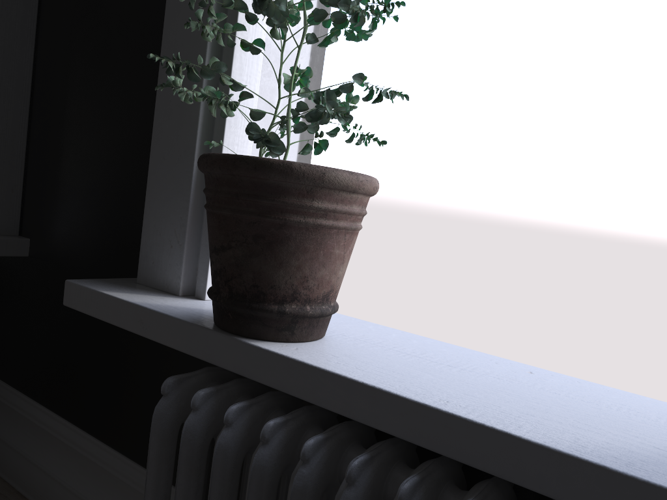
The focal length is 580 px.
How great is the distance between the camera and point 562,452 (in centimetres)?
75

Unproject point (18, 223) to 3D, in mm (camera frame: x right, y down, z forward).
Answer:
(-1191, -143, 2184)

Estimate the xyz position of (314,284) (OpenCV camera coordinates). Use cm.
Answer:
(-4, 4, 111)

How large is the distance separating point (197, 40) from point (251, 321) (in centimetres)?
74

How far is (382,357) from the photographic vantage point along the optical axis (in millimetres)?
1117

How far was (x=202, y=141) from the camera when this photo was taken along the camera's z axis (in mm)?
1421

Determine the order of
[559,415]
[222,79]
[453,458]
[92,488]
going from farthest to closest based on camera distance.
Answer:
[92,488] → [222,79] → [559,415] → [453,458]

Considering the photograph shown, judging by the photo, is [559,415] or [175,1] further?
[175,1]

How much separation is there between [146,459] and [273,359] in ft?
3.06

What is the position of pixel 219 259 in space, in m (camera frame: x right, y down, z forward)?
(-0.22, 0.00, 1.12)

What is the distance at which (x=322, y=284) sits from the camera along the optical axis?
3.68 feet

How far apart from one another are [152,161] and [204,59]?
0.99 feet

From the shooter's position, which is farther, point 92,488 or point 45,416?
point 45,416

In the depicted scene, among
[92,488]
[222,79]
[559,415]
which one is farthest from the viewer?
[92,488]

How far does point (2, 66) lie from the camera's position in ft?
6.73

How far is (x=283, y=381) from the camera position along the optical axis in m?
1.03

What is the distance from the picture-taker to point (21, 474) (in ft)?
6.90

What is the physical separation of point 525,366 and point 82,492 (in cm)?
152

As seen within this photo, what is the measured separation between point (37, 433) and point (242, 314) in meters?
1.41

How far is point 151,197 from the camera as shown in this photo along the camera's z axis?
151 centimetres

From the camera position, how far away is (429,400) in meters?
0.89

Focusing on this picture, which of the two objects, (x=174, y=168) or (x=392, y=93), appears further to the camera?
(x=174, y=168)

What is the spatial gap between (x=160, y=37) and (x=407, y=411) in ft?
4.47
